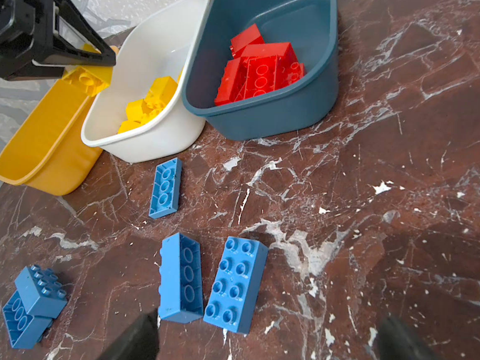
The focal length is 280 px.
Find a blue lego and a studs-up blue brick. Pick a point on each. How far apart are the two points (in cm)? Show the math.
Blue lego: pixel (181, 268), depth ≈ 24.1 cm
Studs-up blue brick: pixel (237, 285), depth ≈ 21.2 cm
Difference across the image ≈ 5.0 cm
Depth difference = 24.1 − 21.2 = 2.9 cm
Distance = √(difference across the image² + depth difference²) = √(5.0² + 2.9²) = 5.8 cm
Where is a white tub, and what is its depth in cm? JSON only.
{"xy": [156, 49], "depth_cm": 48.5}
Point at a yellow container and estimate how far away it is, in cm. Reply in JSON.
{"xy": [45, 159], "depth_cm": 36.9}
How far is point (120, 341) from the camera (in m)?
0.078
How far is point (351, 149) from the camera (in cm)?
25.4
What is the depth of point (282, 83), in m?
0.294
